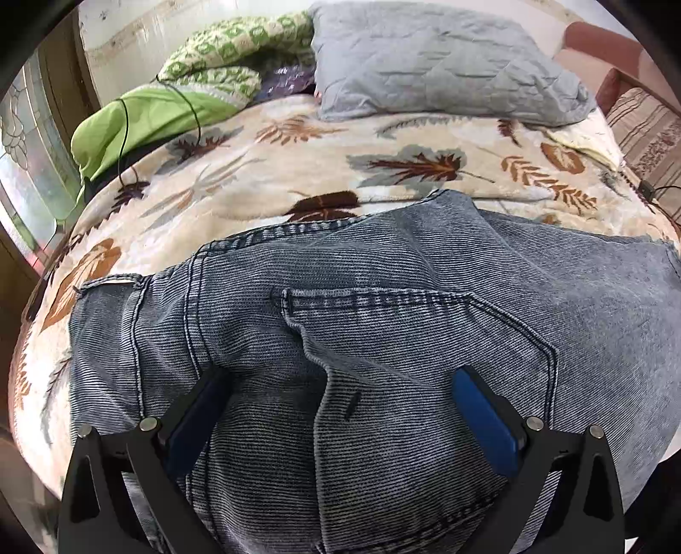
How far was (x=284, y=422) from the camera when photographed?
0.088 metres

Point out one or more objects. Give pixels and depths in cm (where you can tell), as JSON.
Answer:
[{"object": "grey pillow", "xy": [434, 64]}, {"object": "leaf-print blanket", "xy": [264, 171], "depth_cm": 25.9}]

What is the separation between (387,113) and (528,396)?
472mm

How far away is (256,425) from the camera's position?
86mm

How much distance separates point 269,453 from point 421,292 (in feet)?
0.307

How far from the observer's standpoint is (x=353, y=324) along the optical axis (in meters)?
0.112

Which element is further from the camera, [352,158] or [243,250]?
[352,158]

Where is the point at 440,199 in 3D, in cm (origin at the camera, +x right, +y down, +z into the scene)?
(7.1, -6.6, 16.5)

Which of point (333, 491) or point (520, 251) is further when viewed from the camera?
point (520, 251)

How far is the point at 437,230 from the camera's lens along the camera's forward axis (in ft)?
0.475

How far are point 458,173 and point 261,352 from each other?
25.7 centimetres

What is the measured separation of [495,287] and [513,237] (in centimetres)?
6.2

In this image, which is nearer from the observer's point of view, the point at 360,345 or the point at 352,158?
the point at 360,345

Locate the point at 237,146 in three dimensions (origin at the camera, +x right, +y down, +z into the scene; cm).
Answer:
(-16.0, -23.0, 34.1)

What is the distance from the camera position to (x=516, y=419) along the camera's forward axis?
0.208ft

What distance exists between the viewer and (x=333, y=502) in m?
0.068

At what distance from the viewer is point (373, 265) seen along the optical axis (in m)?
0.120

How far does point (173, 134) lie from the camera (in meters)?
0.343
